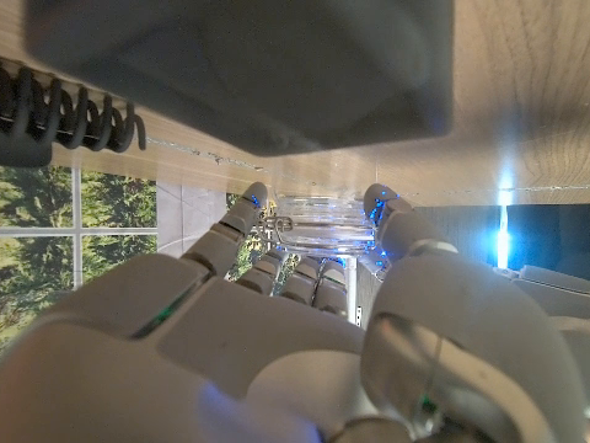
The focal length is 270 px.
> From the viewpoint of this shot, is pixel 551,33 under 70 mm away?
no
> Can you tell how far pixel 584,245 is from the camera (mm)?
Approximately 891 mm.
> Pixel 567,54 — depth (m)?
That's 0.103 m.
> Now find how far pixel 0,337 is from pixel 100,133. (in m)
Roughly 0.390 m.
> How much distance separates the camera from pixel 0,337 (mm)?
It's 381 mm away.
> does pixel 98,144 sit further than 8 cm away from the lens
yes
